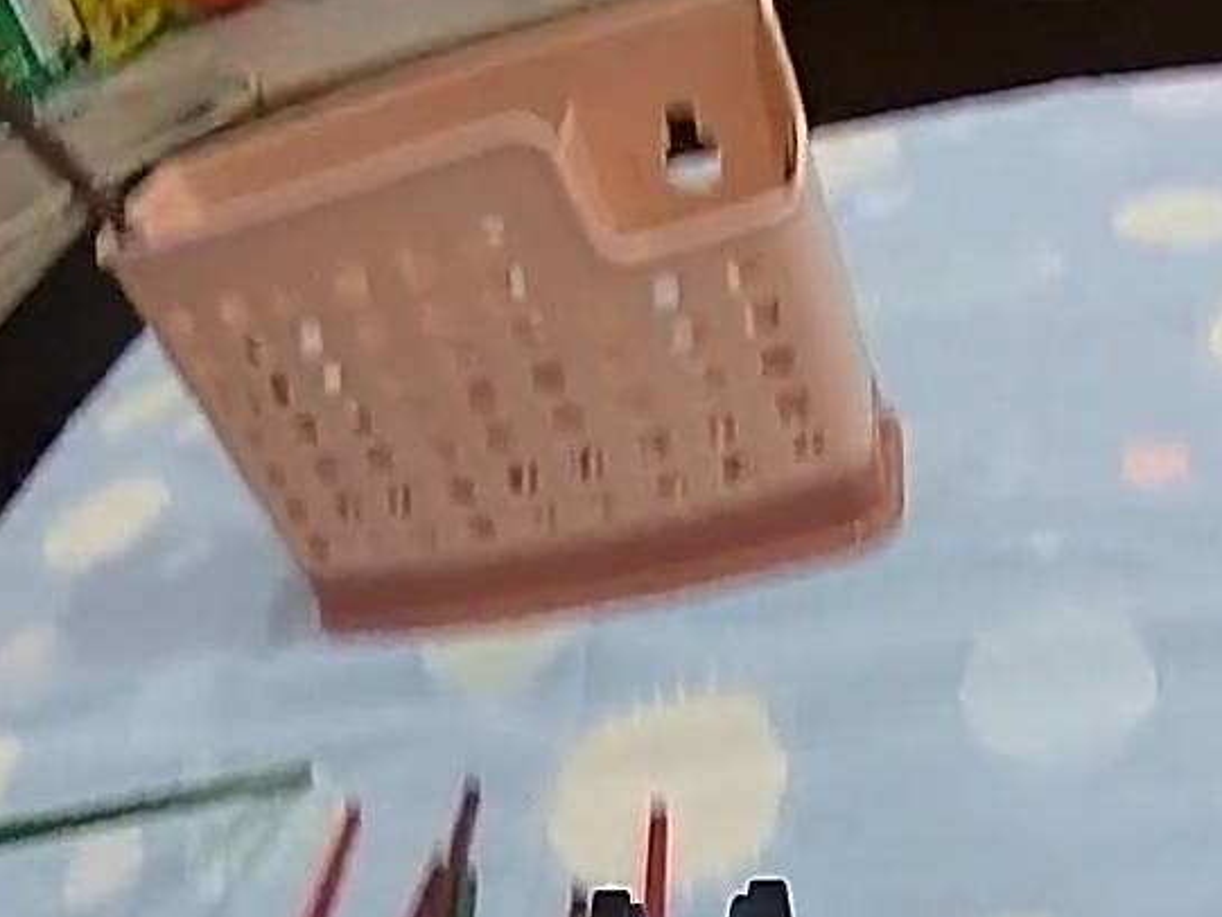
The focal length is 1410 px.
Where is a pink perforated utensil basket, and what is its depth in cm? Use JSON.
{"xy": [516, 321], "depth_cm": 34.6}
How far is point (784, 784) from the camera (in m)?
0.333
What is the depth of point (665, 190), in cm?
38.3
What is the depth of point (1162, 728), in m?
0.309
